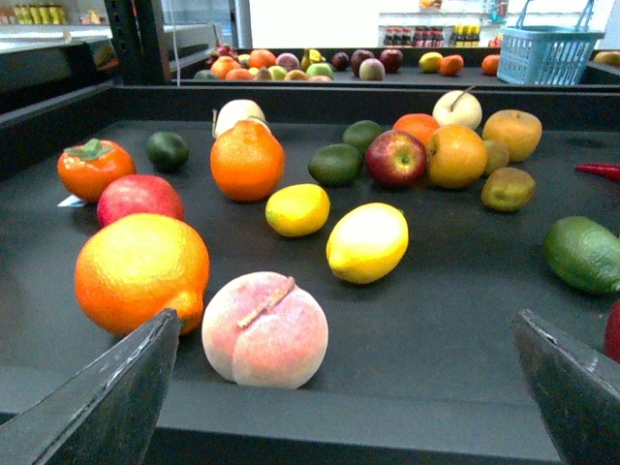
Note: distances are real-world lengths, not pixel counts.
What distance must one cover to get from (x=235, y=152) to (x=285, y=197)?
0.102 meters

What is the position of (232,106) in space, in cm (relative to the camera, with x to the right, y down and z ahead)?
(-14.2, -23.9, 70.1)

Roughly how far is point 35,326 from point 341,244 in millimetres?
273

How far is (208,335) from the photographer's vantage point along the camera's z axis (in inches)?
9.56

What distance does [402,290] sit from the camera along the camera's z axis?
37.1 centimetres

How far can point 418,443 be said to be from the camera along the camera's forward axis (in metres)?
0.171

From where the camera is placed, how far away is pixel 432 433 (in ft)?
0.569

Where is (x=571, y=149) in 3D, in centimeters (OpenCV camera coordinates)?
(48.3, -16.2, 70.8)

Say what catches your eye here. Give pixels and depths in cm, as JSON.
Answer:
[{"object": "smaller lemon", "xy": [297, 209], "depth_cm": 42.6}, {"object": "avocado", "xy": [584, 254], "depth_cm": 34.9}, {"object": "peach", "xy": [264, 329], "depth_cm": 23.3}, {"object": "red apple", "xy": [395, 158], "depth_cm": 53.0}, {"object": "larger lemon", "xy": [367, 242], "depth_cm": 34.9}]

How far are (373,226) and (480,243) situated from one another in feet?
0.545

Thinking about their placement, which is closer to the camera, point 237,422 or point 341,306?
point 237,422

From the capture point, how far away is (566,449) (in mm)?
81

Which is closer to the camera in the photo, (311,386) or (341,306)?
(311,386)

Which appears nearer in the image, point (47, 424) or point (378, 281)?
point (47, 424)

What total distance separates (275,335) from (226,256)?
204mm

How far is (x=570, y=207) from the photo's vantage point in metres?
0.516

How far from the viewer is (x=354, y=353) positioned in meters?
0.303

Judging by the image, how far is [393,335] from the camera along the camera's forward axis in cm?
32.0
